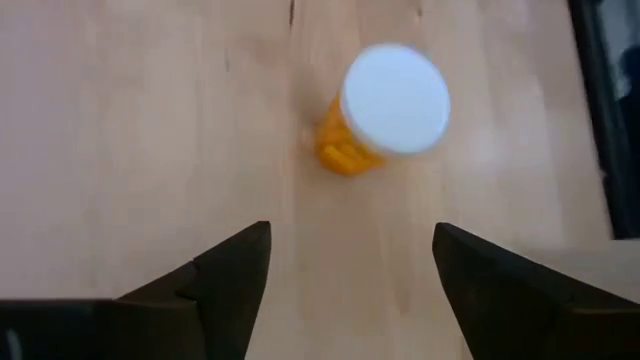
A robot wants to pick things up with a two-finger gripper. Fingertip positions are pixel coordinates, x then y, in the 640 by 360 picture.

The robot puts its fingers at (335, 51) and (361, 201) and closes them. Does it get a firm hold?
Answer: Yes

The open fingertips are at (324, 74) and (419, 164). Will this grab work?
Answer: Yes

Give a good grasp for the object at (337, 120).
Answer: [[325, 65], [415, 177]]

